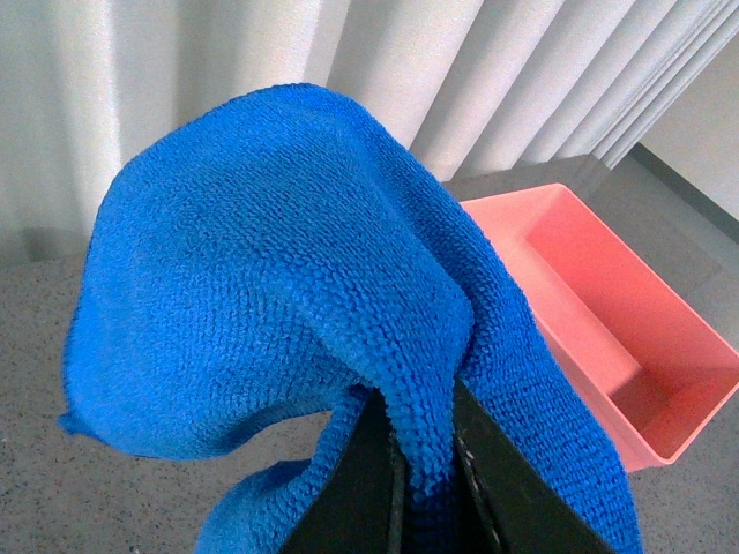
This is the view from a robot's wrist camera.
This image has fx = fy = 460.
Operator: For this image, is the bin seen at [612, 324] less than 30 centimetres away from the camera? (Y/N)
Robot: N
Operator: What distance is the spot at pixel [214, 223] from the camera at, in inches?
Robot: Approx. 4 inches
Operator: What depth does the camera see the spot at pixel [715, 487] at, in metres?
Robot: Approx. 0.50 metres
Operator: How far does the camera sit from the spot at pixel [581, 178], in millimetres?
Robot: Approx. 940 millimetres
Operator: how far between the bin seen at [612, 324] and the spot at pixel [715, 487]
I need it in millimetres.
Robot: Approx. 206 millimetres
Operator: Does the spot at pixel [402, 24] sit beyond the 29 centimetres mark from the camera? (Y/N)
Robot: Y
